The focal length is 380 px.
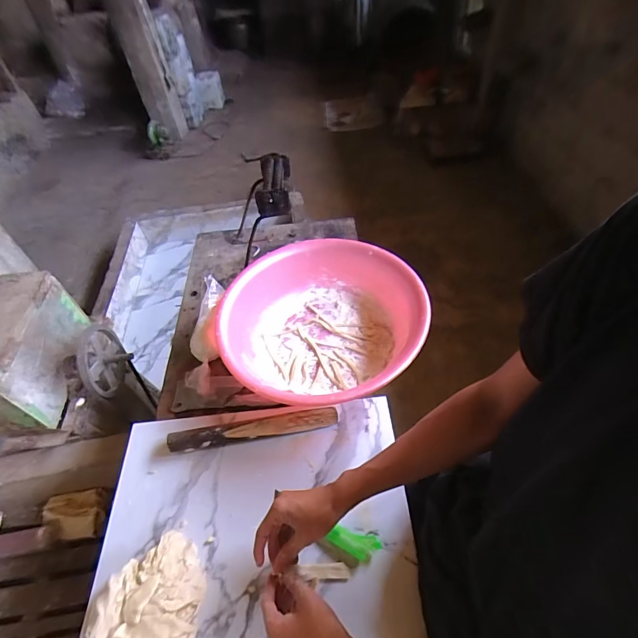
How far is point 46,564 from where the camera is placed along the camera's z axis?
0.955 m

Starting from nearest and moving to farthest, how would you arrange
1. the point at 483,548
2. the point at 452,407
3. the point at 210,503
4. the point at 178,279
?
the point at 483,548 → the point at 452,407 → the point at 210,503 → the point at 178,279

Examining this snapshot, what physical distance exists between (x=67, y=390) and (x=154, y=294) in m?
1.301

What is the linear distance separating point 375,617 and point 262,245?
2.938 feet

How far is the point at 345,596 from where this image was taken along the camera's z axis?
1.756 ft

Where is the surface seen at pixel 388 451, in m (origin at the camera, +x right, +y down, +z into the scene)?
(0.092, 0.173, 0.497)

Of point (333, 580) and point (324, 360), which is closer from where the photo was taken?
point (333, 580)

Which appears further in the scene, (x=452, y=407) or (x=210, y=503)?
(x=210, y=503)

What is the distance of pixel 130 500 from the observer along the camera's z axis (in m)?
0.646

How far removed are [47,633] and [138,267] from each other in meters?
1.830

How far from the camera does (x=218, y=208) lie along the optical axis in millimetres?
2388

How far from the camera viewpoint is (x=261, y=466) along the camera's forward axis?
0.678 m

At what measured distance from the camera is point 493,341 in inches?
69.43

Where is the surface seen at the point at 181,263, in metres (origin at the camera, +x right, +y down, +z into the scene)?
(-0.875, -0.353, 2.408)

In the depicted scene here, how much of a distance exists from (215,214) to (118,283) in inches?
28.31

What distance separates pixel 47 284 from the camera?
100.7cm

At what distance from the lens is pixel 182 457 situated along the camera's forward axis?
2.268 ft

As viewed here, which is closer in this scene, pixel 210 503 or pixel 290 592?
pixel 290 592

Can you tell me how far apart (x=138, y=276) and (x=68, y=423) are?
4.809 feet

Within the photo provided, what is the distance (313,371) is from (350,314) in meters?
0.175

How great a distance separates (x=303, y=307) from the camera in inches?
36.40

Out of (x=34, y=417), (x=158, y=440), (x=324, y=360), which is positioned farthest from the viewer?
(x=34, y=417)

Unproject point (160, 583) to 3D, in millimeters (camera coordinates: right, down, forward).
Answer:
(-223, 372, 532)
